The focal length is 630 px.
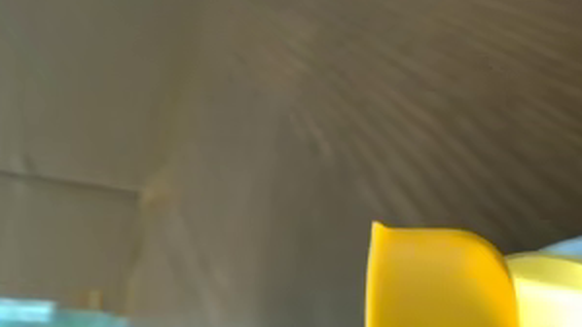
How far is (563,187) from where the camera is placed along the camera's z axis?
26.3 centimetres

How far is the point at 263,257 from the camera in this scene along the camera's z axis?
0.55 metres

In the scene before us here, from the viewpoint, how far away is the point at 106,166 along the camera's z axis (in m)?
0.94

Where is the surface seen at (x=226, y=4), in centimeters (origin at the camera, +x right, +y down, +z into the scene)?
(-7.7, -19.4, 79.5)

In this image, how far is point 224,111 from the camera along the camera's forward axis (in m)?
0.72

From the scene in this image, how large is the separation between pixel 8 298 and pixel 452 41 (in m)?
0.85

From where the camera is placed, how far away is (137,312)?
3.038 feet

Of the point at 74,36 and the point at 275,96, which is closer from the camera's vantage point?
the point at 275,96

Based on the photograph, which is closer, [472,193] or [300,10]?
[472,193]

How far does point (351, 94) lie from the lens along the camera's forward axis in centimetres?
45.5

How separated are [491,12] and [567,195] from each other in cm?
11.6

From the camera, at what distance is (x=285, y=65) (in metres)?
0.58

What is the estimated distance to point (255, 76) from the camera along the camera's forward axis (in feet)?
2.13

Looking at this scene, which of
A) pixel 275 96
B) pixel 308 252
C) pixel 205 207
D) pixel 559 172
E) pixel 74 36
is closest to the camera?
pixel 559 172

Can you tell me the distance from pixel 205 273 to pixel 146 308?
0.24 m

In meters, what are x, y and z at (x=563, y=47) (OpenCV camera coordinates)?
(0.124, -0.053, 0.278)

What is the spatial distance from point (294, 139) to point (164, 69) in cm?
43.7

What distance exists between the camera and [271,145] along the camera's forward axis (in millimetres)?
578

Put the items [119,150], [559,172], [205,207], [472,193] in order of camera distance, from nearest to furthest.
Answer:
[559,172] < [472,193] < [205,207] < [119,150]

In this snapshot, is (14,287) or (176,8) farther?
(14,287)

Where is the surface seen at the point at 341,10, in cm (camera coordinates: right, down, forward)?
(4.1, -11.9, 49.7)

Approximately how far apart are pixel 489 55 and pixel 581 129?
0.258ft

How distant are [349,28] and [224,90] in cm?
28.0
